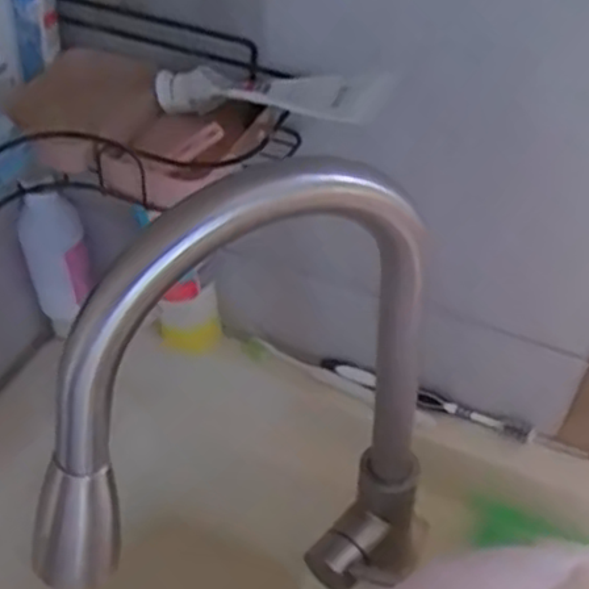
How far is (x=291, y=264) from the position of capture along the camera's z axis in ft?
2.736

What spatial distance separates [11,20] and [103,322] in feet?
1.029

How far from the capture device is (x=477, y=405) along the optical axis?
71.3cm

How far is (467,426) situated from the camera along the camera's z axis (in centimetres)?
71.9

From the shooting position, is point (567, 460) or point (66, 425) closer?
point (66, 425)

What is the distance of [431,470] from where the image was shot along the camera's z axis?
69.4 centimetres

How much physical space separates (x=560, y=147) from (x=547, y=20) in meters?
0.095

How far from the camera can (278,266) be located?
832 millimetres

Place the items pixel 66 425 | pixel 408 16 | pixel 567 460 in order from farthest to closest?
pixel 567 460 > pixel 408 16 > pixel 66 425

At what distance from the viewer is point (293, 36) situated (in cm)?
59.0

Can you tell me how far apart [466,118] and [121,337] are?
35.8 centimetres

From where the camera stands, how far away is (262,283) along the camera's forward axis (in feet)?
2.754

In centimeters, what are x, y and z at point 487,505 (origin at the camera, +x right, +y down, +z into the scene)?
(15.8, 17.8, 69.8)

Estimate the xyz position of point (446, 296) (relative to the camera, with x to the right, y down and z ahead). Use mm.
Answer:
(120, 3, 688)

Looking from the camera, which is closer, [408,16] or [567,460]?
[408,16]

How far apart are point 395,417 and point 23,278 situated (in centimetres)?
43.2

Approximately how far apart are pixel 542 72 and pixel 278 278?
324mm

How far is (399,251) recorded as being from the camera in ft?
1.480

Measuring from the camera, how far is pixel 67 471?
413 mm

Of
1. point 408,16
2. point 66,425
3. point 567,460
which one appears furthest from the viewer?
point 567,460

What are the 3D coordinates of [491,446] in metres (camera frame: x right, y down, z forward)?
(0.162, 0.129, 0.705)

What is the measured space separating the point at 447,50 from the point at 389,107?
53mm
